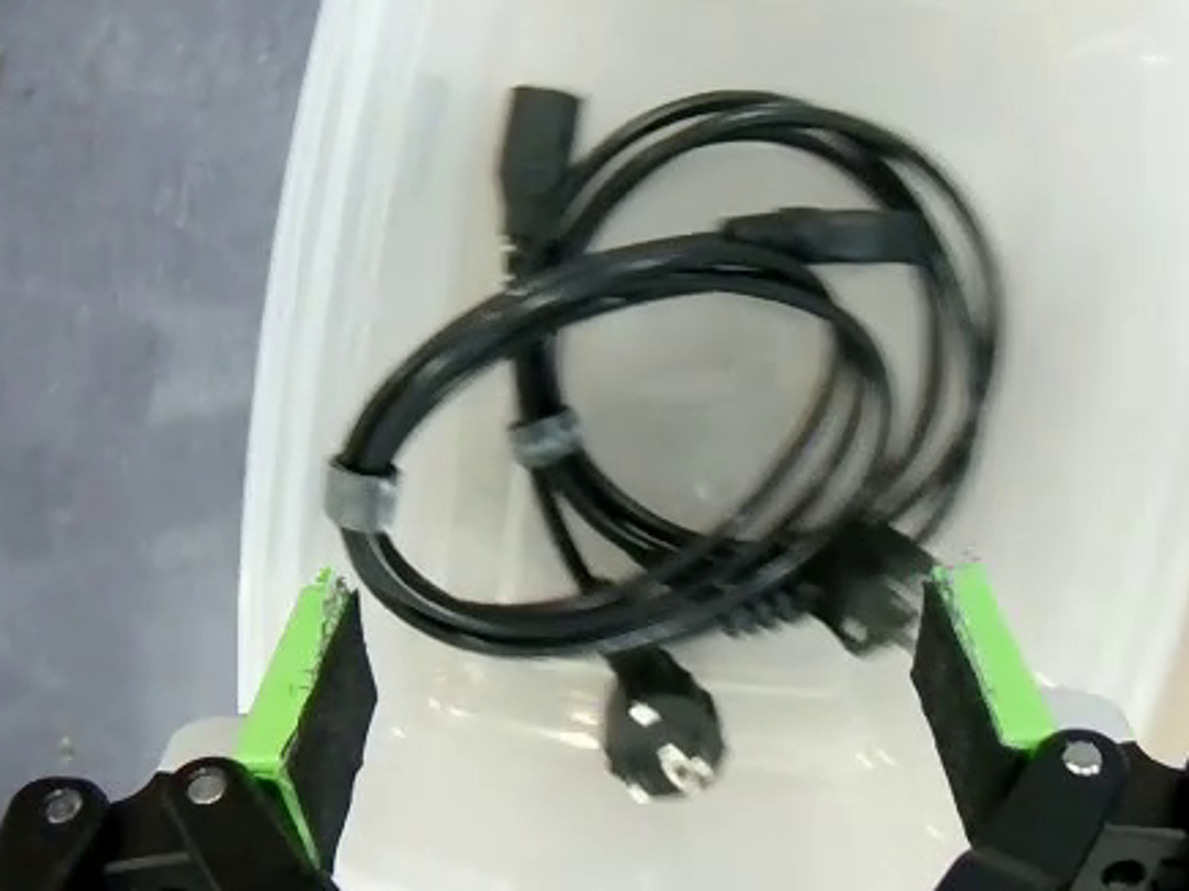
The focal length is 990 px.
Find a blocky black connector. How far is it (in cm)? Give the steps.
Position in the image: (662, 725)
Endpoints: (605, 724), (717, 724)
Apparent size = 717 - 605 = 112 px
True size ~ 3.3 cm
Depth = focal length * true size / apparent size = 990 * 3.3 / 112 = 29.2 cm
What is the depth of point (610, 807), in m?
0.328
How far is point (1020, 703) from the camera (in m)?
0.110
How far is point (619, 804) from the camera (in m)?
0.328
